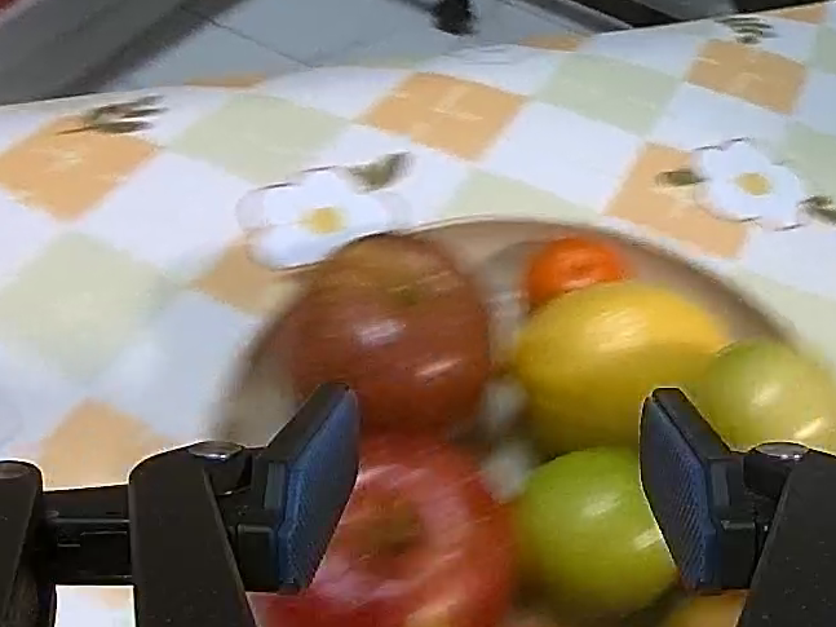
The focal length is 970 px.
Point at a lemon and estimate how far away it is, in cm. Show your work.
Pixel: (596, 353)
Edge pixels: (532, 433), (667, 290)
Span in pixels = sqrt((667 - 532)^2 + (433 - 290)^2) = 197 px
True span: about 5.4 cm
Depth = focal length * true span / span in pixels = 970 * 5.4 / 197 = 26.6 cm
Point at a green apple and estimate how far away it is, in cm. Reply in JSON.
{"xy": [596, 557], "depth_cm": 22.2}
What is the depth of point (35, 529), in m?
0.084
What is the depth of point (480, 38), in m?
1.299
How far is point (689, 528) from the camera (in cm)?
11.4
